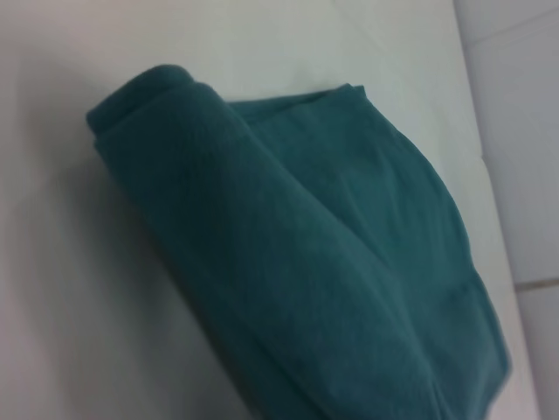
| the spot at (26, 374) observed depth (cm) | 14.2 |
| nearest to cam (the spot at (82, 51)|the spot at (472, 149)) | spot at (82, 51) |
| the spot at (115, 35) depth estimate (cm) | 20.1 |
